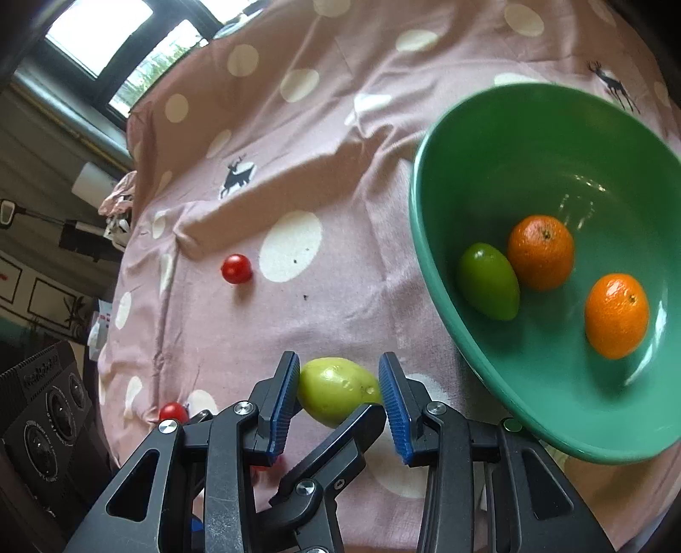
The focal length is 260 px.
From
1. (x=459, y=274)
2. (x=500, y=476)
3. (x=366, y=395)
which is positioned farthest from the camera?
(x=459, y=274)

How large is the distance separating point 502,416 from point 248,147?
431 mm

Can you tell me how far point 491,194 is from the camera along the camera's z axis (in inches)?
5.50

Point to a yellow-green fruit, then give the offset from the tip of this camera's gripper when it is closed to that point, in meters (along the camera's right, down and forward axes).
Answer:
(336, 389), offset (-0.002, 0.004, -0.024)

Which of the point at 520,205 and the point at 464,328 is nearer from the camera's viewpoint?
the point at 464,328

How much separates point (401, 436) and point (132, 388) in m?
0.390

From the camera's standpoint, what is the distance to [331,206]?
0.220 m

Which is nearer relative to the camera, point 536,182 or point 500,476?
point 500,476

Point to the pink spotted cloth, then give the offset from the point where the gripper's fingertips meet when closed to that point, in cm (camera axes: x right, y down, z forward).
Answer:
[340, 178], offset (0.0, -13.5, 8.3)

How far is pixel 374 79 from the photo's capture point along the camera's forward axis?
0.254 meters

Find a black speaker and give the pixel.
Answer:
(47, 421)

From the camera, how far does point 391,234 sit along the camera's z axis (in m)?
0.161

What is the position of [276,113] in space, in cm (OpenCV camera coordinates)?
(-9.6, -27.5, 32.8)

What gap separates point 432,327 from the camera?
0.121 metres

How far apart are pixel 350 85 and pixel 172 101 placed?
1.356 feet

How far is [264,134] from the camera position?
33.1 cm

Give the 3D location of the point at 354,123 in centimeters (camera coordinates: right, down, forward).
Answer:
(1.4, -15.2, 20.0)

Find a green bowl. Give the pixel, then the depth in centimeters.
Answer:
(430,238), 9.5 centimeters

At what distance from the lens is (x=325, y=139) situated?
25.5 cm

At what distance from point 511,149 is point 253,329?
240 millimetres

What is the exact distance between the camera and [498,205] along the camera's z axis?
14.1 cm

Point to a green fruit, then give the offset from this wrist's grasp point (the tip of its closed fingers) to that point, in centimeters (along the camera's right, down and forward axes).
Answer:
[489,281], offset (7.5, -4.2, -1.2)
